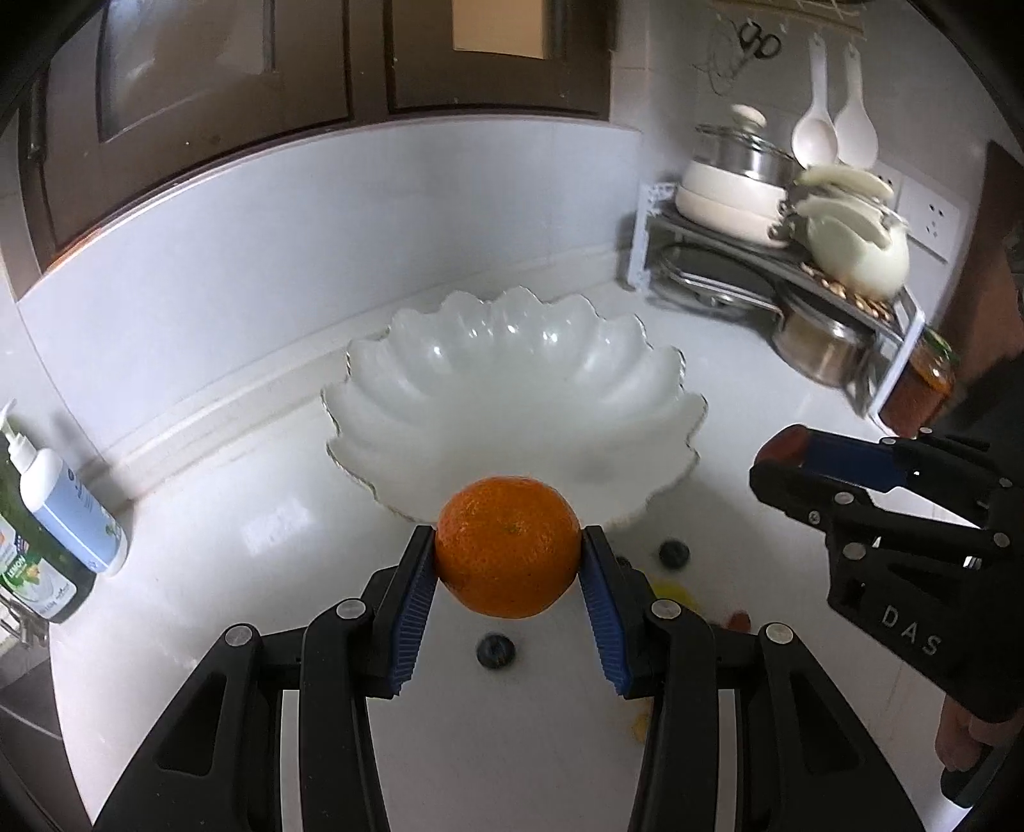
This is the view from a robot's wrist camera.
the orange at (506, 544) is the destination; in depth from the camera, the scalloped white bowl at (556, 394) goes closer
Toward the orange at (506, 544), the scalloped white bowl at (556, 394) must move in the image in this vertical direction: down.
